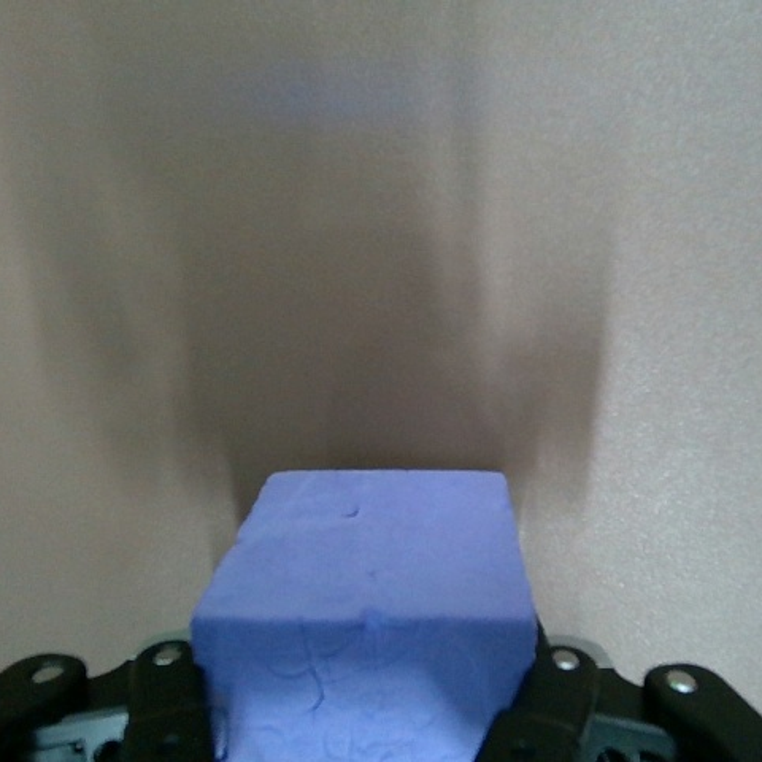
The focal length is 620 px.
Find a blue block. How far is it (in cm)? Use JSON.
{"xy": [365, 623], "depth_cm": 10.3}
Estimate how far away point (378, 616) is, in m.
0.103
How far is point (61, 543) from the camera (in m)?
0.184
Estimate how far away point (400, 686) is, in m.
0.105
